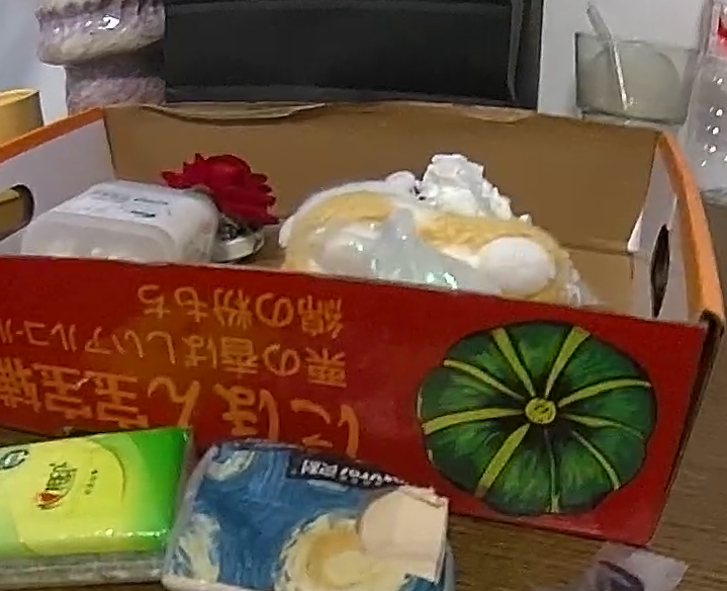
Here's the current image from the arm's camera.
Query: From the camera's point of view, is point <643, 92> or point <430, 433> farther away? Answer in a sentence.
Result: Point <643, 92>, it's more distant.
Query: I want to know how far point <68, 54> is from point <643, 92>. Tell me briefly.
Result: Roughly 0.428 m in a straight line.
Query: From where this photo was taken, how far away is point <68, 54>? Answer in a sentence.
Result: I'd say 0.549 m.
Query: What distance is point <726, 514> from the camera at? Tell me briefly.
Result: Roughly 0.201 m.
Query: For this image, is the camera closer to point <322, 10> or not, when compared with point <470, 142>? (Y/N)
Result: N
Query: Distance of point <667, 43> from the lens? Tell me briefly.
Result: Depth: 0.513 m.
